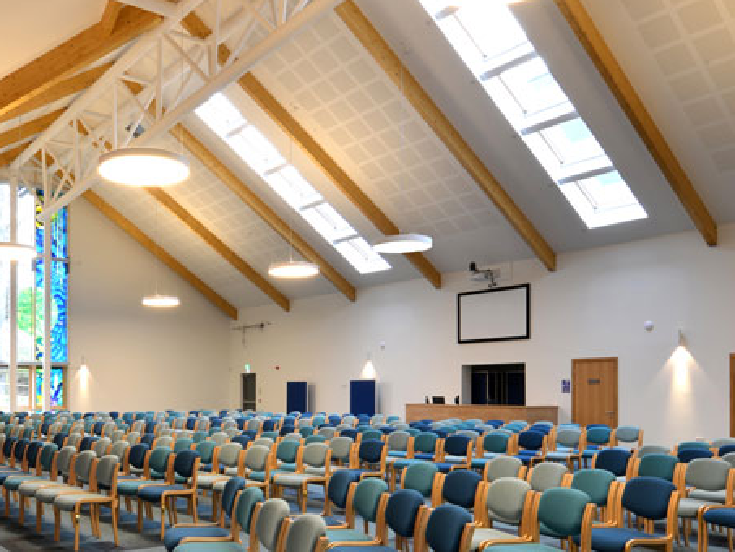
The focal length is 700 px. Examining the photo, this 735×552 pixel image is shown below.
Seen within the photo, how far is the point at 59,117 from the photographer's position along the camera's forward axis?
49.0 ft

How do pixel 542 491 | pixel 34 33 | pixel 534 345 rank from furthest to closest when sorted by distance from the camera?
1. pixel 534 345
2. pixel 34 33
3. pixel 542 491

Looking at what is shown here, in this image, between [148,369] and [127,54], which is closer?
[127,54]

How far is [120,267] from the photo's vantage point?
20342 mm

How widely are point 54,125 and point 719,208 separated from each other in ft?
41.9

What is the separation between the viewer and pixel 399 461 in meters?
8.96

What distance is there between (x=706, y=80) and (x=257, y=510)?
379 inches

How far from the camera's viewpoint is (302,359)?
68.3 feet

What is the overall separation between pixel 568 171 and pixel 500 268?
134 inches

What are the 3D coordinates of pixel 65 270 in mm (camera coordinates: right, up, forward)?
(-8721, 202, 19071)

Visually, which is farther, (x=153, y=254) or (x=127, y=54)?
(x=153, y=254)

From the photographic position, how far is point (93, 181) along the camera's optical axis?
50.9 ft

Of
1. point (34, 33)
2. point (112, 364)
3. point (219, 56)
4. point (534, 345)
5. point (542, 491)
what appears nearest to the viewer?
point (542, 491)

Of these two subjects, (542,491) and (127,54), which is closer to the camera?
(542,491)

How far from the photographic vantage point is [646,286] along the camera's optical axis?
14728 mm

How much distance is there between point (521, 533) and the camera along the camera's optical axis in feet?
15.8

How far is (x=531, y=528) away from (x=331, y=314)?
51.2ft

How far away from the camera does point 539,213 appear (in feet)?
49.4

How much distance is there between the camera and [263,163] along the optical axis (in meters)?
16.2

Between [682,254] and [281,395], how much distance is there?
11450 millimetres

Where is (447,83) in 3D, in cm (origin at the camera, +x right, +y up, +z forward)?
(115, 309, 1247)

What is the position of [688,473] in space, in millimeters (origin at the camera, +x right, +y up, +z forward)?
(2779, -1807, 6848)

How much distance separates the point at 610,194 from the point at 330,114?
5365mm
